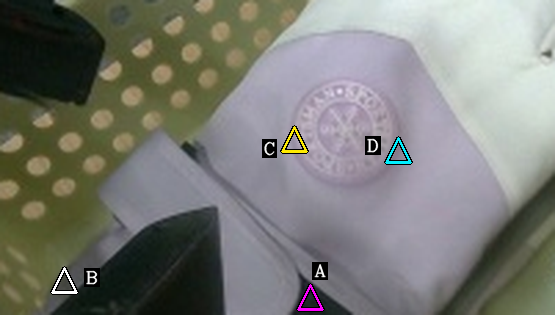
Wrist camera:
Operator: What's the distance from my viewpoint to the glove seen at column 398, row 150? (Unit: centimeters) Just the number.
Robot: 16.6
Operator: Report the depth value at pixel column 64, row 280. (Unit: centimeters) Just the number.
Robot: 19.4
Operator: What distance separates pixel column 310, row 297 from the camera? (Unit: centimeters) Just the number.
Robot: 15.1
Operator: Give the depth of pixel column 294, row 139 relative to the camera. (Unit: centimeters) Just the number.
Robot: 17.3
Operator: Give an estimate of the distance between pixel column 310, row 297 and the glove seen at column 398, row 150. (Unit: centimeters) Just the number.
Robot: 4.8
